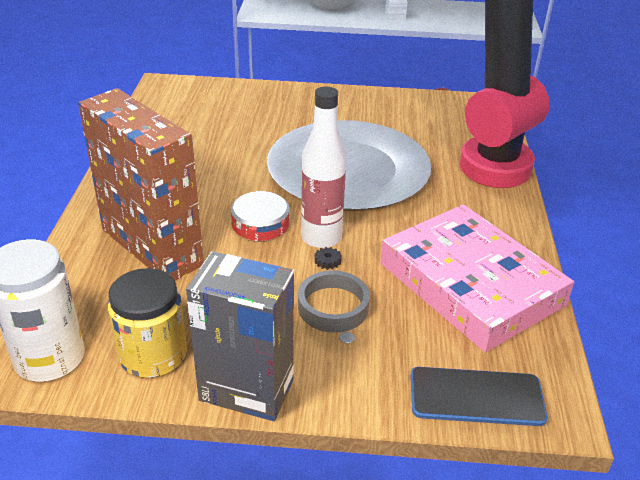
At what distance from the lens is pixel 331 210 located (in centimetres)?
103.9

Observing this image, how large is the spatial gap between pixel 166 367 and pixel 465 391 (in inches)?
13.64

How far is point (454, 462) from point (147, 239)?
43.72 inches

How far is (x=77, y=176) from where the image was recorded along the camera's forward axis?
2710 mm

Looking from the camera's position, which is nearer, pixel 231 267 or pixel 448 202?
pixel 231 267

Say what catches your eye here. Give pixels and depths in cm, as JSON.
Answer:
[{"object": "jar", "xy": [38, 311], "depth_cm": 80.0}, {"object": "gear", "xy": [328, 258], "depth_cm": 104.0}]

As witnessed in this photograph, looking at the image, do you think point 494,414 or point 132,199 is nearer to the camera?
point 494,414

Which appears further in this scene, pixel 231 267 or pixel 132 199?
pixel 132 199

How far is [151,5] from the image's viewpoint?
4002 mm

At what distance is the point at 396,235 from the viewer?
3.389 ft

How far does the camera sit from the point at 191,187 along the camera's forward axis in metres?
0.951

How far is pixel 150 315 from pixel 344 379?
23.8 cm

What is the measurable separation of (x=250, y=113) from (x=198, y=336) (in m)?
0.682

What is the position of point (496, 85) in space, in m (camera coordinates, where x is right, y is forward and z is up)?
(0.267, 1.136, 0.234)

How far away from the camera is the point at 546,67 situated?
3.529 m

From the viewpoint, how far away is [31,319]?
31.60 inches

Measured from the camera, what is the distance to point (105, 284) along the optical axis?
100.3 cm

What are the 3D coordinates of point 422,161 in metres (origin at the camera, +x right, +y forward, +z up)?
(0.169, 1.240, 0.130)
